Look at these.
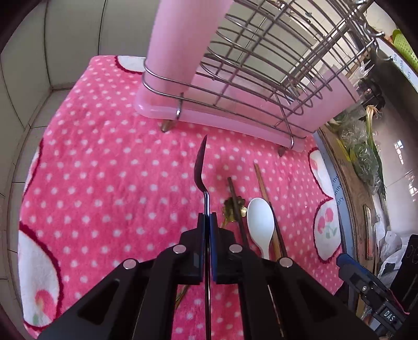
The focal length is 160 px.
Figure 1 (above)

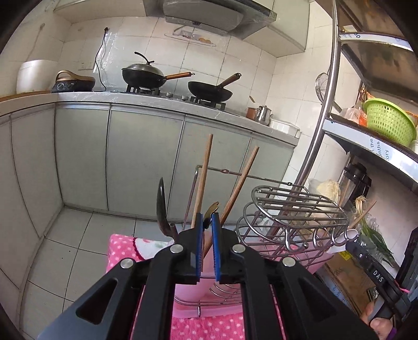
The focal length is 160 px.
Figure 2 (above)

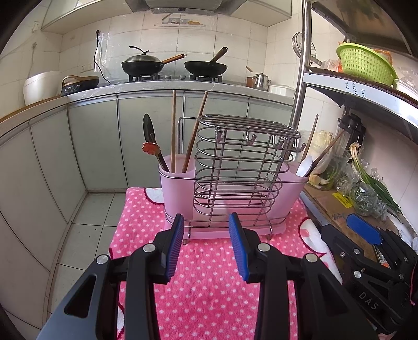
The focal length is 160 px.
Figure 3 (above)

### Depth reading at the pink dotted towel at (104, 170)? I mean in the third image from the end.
It's 133 millimetres away.

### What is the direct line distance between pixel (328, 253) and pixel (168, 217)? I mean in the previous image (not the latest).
They're about 971 millimetres apart.

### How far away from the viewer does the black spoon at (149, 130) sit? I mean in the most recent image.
214 millimetres.

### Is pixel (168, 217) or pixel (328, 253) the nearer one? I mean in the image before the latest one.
It's pixel (328, 253).

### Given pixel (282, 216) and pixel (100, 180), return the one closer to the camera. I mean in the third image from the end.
Pixel (100, 180) is closer to the camera.

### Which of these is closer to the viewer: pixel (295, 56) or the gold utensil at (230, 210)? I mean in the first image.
The gold utensil at (230, 210).

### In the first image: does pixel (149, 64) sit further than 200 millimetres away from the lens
Nope

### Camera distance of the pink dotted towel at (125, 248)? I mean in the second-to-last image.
That's 278 millimetres.

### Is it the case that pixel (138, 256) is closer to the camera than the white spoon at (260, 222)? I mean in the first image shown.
Yep

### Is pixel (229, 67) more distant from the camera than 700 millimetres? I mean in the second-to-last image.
Yep

